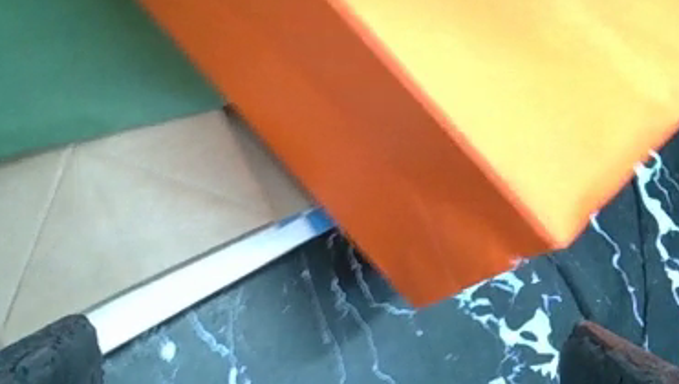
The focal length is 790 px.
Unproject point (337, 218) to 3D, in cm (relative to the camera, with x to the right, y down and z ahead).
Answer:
(-0.1, 1.1, 31.2)

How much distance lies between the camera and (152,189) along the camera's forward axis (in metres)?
0.303

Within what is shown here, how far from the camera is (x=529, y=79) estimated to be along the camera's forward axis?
0.745ft

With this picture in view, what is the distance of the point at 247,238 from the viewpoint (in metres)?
0.319

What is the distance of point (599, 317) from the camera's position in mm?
390

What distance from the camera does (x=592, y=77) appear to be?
233 millimetres

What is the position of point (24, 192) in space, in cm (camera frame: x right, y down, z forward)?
(-11.7, 0.1, 29.5)

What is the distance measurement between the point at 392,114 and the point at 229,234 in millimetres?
102

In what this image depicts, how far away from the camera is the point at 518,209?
0.712ft

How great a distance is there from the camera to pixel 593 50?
0.773ft

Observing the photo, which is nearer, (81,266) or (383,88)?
(383,88)

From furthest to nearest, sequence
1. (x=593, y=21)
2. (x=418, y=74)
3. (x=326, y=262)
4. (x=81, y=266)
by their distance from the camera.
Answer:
(x=326, y=262), (x=81, y=266), (x=593, y=21), (x=418, y=74)

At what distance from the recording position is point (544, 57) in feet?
0.757

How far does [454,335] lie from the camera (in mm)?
366

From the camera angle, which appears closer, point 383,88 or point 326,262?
point 383,88

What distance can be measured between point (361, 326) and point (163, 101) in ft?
0.431

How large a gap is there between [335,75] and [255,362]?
14.9cm

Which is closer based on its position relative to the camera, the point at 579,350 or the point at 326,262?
the point at 579,350

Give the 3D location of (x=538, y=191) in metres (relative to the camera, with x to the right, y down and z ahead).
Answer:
(0.055, 0.000, 0.218)

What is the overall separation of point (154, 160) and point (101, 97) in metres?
0.030

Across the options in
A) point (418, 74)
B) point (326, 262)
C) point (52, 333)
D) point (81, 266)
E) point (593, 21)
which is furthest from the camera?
point (326, 262)

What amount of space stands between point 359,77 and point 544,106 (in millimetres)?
54

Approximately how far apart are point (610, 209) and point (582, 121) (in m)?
0.197
